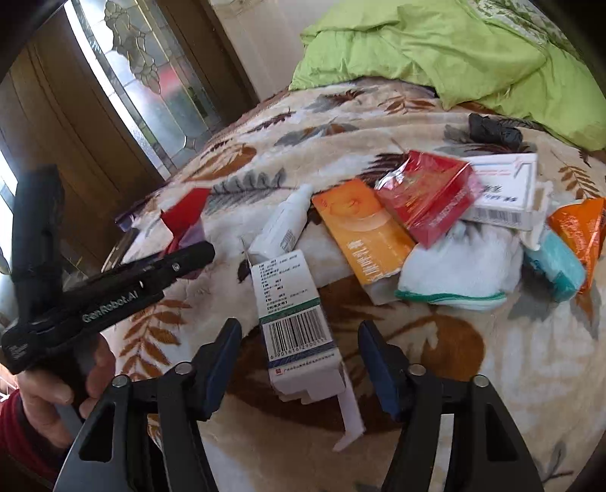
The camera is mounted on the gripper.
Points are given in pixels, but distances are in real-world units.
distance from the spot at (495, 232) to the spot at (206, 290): 8.7in
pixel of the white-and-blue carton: (292, 303)
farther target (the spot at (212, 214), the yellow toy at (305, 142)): no yellow toy visible
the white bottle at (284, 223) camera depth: 7.1in
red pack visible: yes
